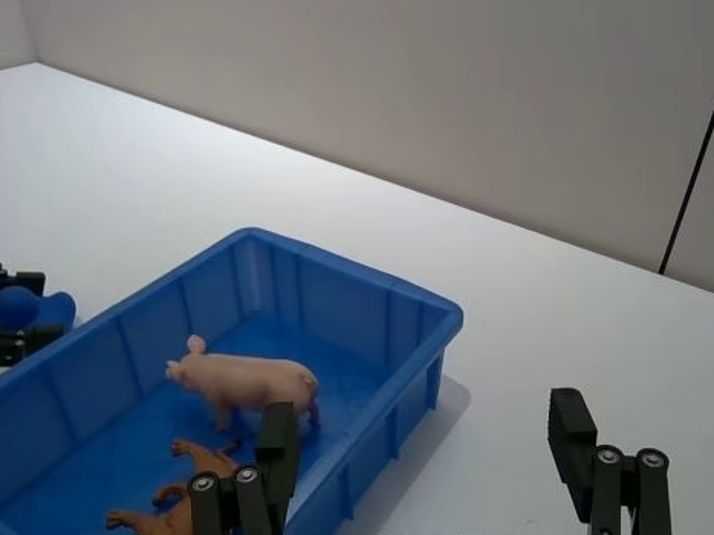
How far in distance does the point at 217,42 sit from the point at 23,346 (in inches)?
18.31

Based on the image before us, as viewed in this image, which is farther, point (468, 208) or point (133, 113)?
point (133, 113)

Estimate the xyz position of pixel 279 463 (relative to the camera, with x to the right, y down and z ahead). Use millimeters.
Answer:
(-19, 49, 151)

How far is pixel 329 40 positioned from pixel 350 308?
1.142 feet

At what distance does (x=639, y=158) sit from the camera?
1.606ft

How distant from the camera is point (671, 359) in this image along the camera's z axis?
0.426m

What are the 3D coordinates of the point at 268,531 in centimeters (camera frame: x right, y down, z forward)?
(-1.8, 5.6, 12.9)

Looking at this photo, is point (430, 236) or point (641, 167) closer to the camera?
point (641, 167)

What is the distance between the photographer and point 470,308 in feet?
1.573

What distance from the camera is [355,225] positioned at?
582mm

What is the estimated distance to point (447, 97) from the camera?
57.7 cm

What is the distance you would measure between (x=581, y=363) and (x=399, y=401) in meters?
0.166

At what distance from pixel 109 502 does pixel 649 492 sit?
297mm

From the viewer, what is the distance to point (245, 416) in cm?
38.3

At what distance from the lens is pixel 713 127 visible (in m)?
0.446

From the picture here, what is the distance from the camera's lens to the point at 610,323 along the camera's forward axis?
46.0cm

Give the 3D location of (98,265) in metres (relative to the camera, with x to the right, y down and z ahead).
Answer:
(-0.222, -0.002, 0.537)

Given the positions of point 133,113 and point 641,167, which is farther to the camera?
point 133,113

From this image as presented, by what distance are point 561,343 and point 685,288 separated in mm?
143

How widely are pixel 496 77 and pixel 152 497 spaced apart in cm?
43.0

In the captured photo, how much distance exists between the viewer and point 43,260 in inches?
21.36

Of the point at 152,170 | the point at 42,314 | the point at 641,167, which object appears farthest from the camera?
the point at 152,170

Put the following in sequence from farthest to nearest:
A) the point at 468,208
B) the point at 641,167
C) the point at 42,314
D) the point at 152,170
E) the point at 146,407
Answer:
the point at 152,170, the point at 468,208, the point at 641,167, the point at 42,314, the point at 146,407
